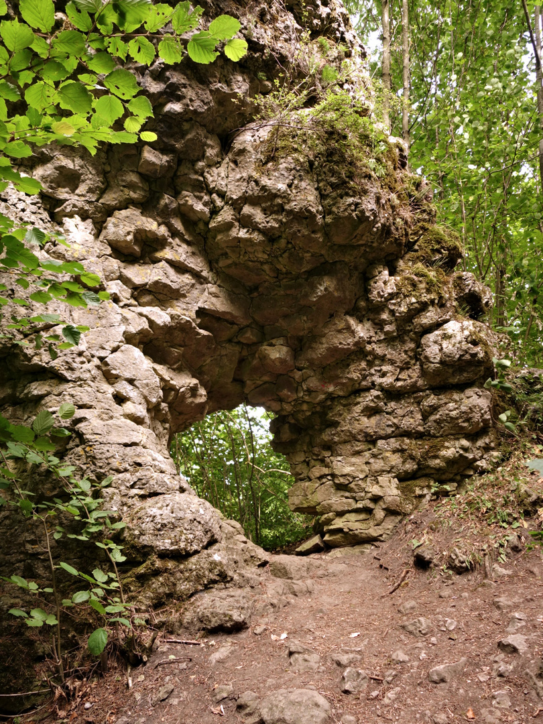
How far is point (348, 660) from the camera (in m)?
3.05
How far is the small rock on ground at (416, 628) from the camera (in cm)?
341.0
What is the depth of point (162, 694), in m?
2.84
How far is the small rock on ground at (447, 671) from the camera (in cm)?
273.4
